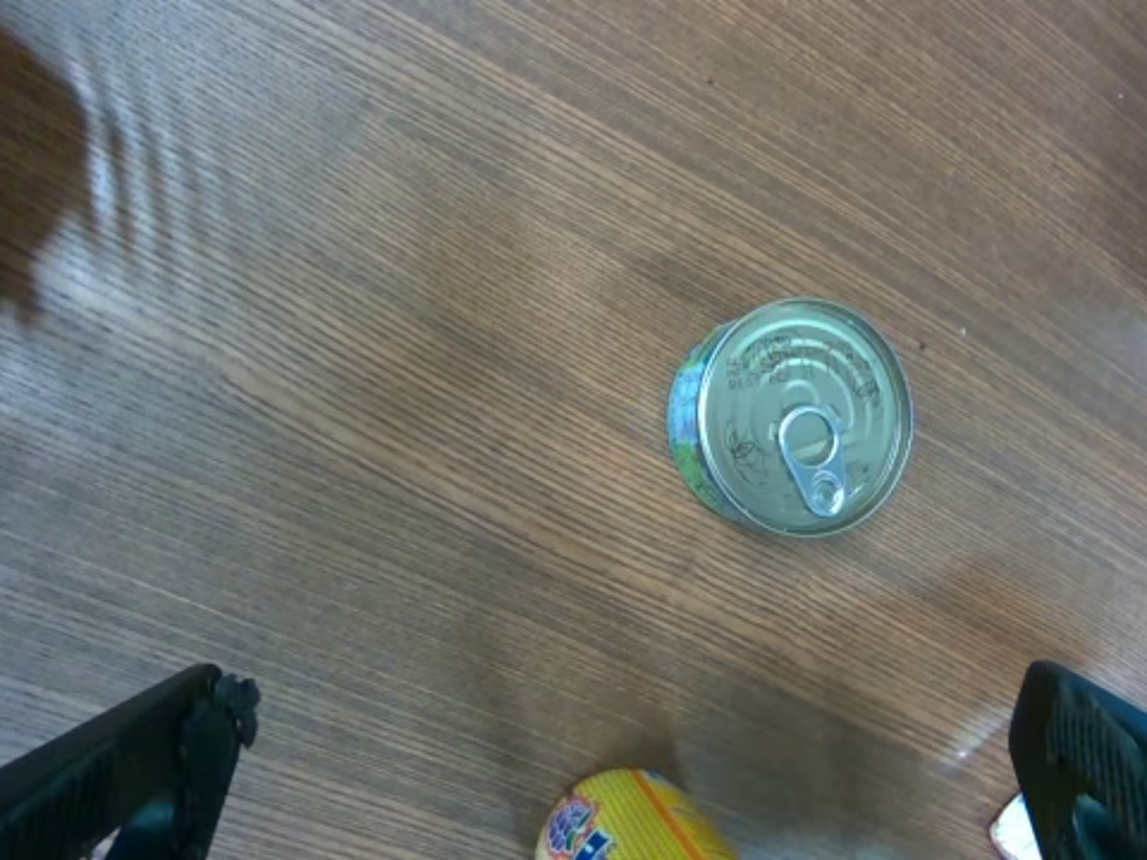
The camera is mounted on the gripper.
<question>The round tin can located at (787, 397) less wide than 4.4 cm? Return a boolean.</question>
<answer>false</answer>
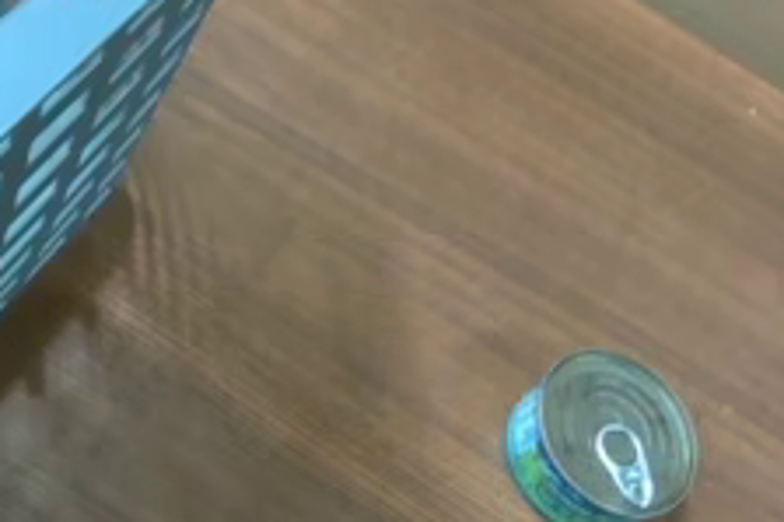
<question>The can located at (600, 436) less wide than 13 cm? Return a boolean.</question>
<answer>true</answer>
